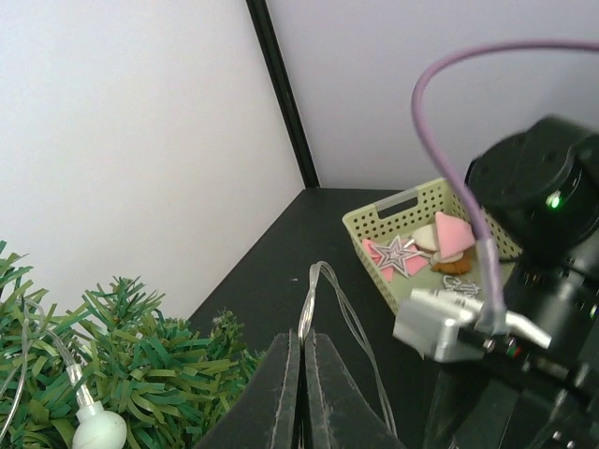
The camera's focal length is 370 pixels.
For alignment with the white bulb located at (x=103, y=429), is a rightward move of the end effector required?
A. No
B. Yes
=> A
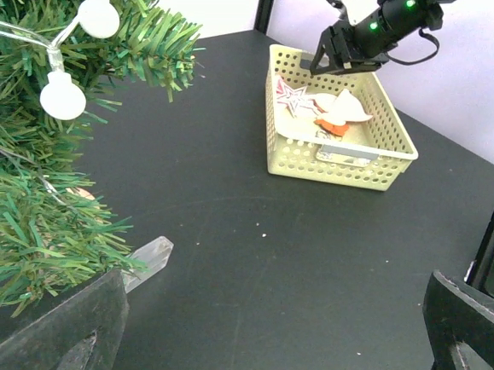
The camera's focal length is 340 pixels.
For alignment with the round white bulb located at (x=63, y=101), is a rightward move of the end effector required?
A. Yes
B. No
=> B
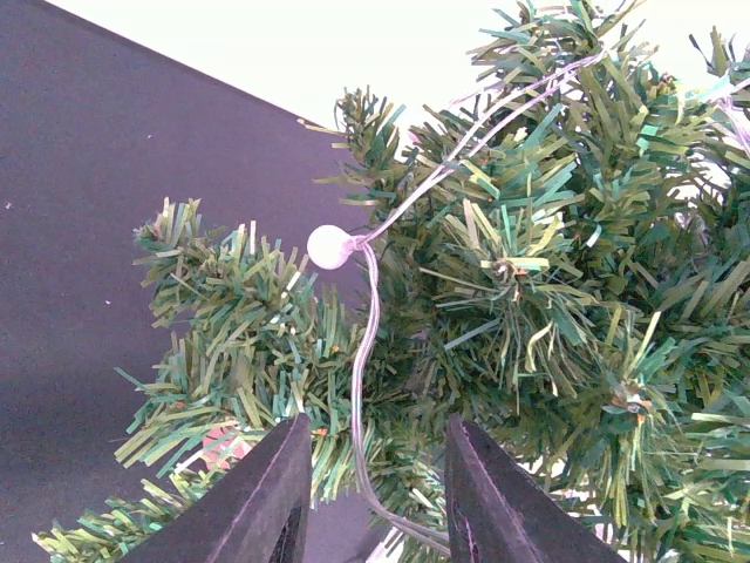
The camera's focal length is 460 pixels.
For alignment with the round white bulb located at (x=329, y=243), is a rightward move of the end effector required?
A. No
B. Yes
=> A
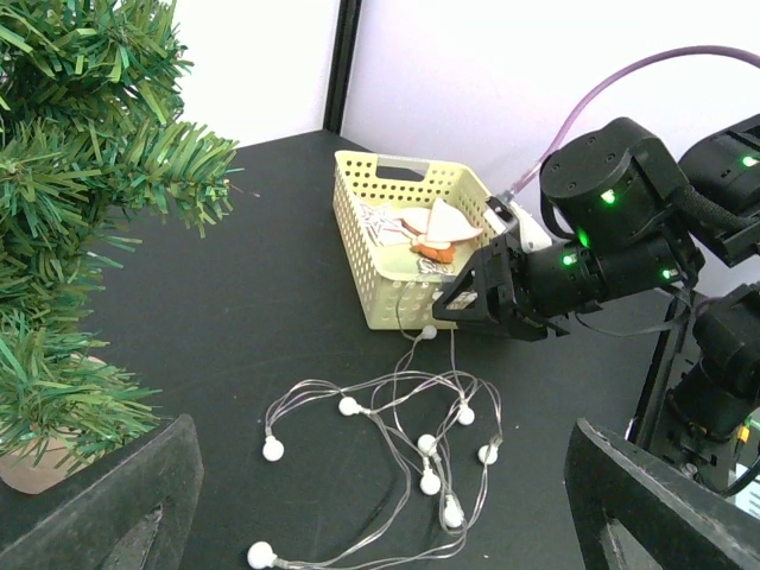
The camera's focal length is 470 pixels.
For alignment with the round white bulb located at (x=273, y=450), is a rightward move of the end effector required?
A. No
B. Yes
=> A
